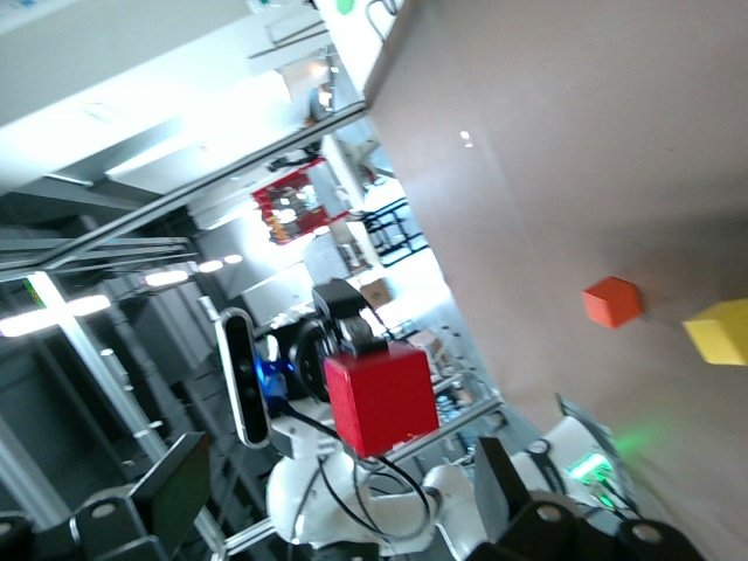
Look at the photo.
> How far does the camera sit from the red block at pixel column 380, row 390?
8.6 in
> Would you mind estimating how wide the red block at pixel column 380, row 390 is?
2.1 in
